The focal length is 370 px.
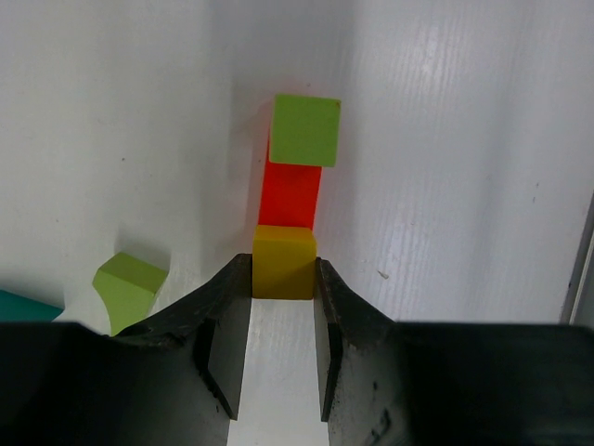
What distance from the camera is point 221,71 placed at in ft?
0.521

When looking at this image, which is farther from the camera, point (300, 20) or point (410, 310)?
point (410, 310)

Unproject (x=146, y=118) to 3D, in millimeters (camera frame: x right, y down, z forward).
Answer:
(-66, -47, 159)

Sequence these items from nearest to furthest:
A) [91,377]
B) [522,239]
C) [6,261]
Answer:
[91,377] → [6,261] → [522,239]

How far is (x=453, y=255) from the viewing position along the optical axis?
19.0 centimetres

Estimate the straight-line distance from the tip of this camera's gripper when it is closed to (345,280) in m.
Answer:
0.049

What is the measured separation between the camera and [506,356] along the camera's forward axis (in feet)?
0.106

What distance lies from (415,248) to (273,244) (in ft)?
0.278

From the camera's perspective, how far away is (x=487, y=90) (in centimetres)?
17.4

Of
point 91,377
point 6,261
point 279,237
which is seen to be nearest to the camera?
point 91,377

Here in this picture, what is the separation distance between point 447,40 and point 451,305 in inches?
5.21

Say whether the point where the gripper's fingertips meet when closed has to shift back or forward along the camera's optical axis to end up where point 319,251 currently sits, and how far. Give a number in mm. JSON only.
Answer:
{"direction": "forward", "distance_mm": 32}

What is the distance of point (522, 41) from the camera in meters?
0.170

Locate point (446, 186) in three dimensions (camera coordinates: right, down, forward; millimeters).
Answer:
(75, -20, 182)

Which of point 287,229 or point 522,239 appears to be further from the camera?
point 522,239

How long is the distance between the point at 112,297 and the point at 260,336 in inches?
2.91

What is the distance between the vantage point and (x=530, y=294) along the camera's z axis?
200mm

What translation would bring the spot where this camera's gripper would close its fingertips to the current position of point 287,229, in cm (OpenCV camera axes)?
(0.2, -1.5, 0.9)

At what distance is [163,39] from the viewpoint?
0.154m

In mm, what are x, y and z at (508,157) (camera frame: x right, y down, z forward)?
(106, -35, 182)

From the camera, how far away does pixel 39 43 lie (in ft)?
0.488

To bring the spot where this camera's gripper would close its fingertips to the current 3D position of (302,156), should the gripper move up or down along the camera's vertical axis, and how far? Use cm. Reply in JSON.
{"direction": "up", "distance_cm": 4.2}

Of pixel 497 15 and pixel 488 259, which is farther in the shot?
pixel 488 259

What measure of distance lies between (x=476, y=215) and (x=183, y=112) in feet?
0.498

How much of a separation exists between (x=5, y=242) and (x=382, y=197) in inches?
6.95

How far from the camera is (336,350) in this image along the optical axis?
63 millimetres

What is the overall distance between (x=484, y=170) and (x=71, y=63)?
0.195 metres
